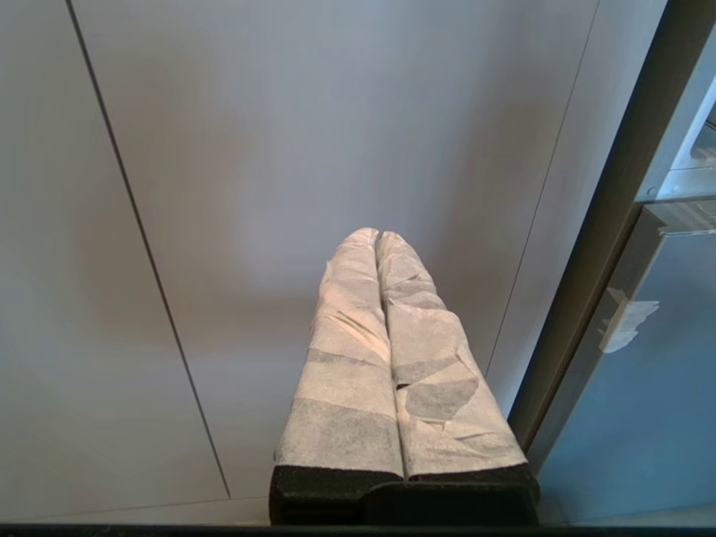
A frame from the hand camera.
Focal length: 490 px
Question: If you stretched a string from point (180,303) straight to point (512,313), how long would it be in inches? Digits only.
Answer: 17.9

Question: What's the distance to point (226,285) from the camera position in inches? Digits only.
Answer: 22.7

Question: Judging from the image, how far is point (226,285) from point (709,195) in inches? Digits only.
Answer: 22.9

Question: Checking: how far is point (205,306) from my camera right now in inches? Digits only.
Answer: 23.3

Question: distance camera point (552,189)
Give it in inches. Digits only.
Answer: 22.7

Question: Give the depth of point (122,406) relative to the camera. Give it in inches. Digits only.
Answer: 27.3

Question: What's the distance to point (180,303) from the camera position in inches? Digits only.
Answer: 23.0

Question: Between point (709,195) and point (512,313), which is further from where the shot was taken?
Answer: point (512,313)

